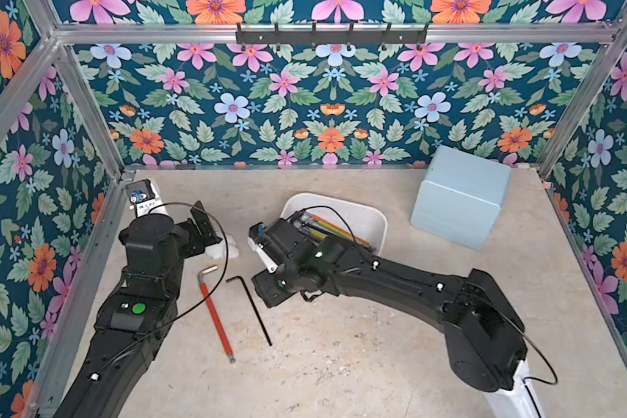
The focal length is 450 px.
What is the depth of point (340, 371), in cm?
88.2
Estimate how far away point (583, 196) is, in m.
1.105
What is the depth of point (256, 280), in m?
0.808
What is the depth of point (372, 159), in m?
1.245
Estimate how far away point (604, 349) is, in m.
0.913
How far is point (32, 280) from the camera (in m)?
0.919
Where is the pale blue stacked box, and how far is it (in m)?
(463, 197), 0.949 m
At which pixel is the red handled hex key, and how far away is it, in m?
(202, 286), 0.994 m
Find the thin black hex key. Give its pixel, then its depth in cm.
(253, 304), 96.8 cm
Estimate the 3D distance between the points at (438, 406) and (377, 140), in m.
0.661
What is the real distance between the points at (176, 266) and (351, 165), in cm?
72.3
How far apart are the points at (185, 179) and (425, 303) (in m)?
0.838
